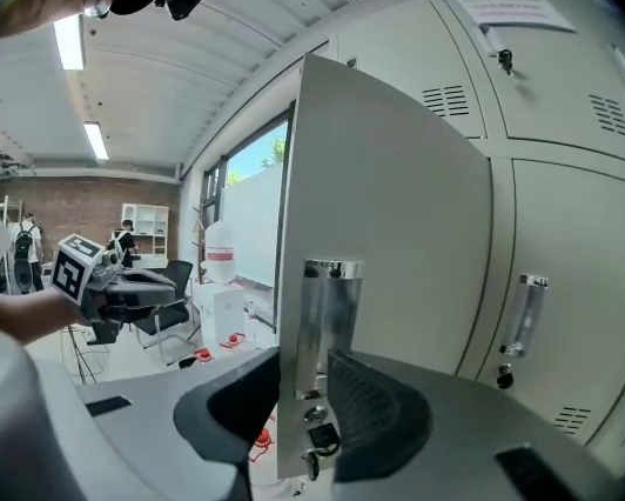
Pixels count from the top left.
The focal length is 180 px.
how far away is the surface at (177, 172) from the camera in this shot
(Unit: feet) Maybe 11.6 ft.
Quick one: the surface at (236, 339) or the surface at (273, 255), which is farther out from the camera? Farther: the surface at (273, 255)
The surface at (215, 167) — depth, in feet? It's 10.0 ft away.
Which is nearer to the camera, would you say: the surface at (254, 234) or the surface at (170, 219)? It looks like the surface at (254, 234) is nearer.
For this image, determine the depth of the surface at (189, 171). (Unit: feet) 11.0 ft from the camera.
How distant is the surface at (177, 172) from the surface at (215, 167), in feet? Somewhere around 4.9 ft.
